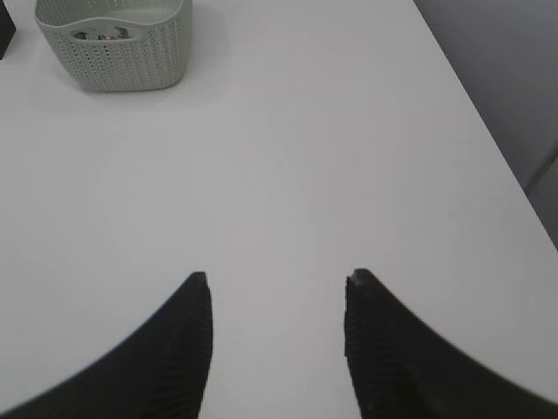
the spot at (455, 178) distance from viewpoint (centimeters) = 43.6
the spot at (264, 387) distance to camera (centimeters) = 31.8
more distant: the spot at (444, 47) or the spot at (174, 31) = spot at (444, 47)
